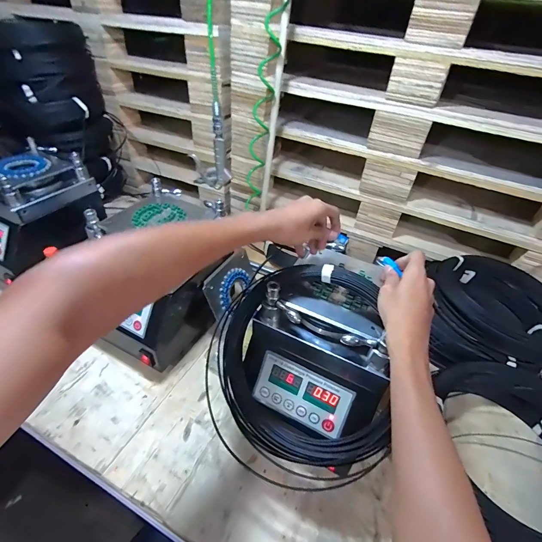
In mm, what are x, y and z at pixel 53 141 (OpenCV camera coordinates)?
(-690, -408, 1002)

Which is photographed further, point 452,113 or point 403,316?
point 452,113

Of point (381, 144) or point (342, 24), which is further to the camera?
point (342, 24)

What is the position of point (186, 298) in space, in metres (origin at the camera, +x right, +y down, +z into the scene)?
(-0.210, 0.069, 0.784)

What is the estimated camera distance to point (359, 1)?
3.970ft

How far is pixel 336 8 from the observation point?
4.010 feet

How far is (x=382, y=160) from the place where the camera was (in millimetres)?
887

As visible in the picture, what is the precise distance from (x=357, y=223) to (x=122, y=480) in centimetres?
87.8

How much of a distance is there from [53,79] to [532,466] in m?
1.589

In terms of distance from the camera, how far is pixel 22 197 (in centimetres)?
74.5

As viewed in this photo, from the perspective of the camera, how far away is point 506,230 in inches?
33.05

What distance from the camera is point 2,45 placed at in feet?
3.140

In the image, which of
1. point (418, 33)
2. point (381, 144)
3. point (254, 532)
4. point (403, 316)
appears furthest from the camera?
point (381, 144)

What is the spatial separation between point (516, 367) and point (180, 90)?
50.45 inches

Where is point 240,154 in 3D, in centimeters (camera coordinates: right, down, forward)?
(-10.4, -40.2, 109.1)

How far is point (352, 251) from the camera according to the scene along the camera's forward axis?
41.79 inches

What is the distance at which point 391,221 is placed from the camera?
0.970 m

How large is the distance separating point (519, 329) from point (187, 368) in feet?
2.595

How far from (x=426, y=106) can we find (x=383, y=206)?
0.273 meters

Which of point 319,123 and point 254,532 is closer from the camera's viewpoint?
point 254,532

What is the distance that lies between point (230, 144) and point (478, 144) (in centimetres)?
77.9

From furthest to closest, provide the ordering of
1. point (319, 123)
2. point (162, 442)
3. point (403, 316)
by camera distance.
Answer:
point (319, 123)
point (162, 442)
point (403, 316)

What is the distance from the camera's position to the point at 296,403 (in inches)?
20.02
